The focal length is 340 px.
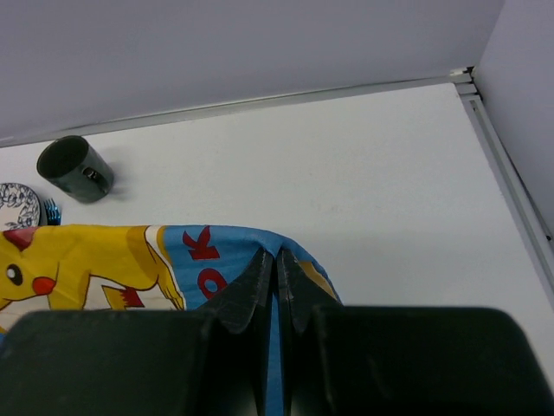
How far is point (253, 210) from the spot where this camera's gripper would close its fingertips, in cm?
39.4

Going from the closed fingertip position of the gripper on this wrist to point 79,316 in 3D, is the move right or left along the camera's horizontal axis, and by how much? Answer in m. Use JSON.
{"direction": "left", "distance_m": 0.020}

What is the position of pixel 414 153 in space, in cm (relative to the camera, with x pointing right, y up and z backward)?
(22.5, 8.5, -54.5)

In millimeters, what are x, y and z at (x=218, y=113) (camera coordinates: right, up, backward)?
(-110, 186, -676)

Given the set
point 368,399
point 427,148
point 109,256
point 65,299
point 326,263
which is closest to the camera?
point 368,399

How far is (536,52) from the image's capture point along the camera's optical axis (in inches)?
18.60

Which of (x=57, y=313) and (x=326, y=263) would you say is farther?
(x=326, y=263)

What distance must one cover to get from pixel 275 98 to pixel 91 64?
33.8cm

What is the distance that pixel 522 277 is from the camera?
0.42 m

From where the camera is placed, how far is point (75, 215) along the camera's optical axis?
59.6cm

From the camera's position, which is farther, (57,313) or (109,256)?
(109,256)

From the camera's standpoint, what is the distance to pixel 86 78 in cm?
62.4

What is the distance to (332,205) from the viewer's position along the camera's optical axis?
52.1cm

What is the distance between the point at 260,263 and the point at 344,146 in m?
0.49

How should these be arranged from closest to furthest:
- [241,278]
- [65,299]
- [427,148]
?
[241,278] < [65,299] < [427,148]

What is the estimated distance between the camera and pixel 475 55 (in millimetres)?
608

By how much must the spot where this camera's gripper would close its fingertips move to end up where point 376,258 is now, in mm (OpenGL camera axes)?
(141, -50, -319)

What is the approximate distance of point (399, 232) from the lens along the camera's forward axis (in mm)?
482

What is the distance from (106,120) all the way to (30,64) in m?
0.16

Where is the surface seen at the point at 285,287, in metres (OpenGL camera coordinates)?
(0.003, -0.024, -0.100)

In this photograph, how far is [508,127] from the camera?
554mm

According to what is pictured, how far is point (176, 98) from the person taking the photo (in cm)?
67.8

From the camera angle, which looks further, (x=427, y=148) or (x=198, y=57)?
(x=198, y=57)

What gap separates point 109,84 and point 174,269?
0.59 meters

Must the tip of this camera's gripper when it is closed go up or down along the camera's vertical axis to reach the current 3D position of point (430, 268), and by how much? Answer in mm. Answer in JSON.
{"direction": "down", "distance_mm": 61}

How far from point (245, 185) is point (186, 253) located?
0.40 m

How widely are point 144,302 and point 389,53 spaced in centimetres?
58.8
